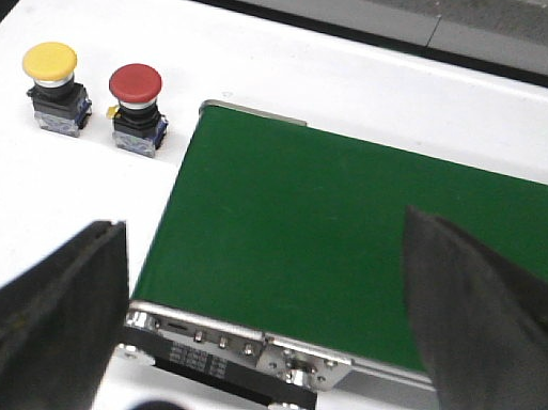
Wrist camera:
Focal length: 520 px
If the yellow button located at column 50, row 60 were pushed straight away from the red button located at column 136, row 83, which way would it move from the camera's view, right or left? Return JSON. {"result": "left"}
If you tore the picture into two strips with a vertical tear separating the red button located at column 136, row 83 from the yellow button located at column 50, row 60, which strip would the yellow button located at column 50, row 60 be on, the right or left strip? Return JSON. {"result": "left"}
